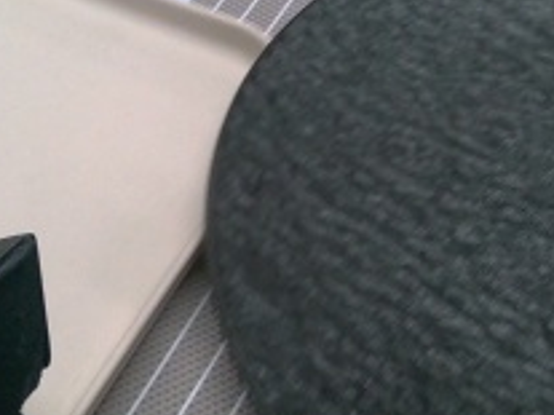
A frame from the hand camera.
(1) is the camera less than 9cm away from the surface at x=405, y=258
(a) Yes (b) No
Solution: (b) No
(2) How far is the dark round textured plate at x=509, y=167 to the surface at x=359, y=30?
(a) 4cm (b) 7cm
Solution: (b) 7cm
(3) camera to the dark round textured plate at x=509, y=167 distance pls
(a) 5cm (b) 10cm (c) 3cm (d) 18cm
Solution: (d) 18cm
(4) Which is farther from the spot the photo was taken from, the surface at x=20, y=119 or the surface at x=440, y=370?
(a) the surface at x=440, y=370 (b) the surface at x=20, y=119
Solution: (b) the surface at x=20, y=119
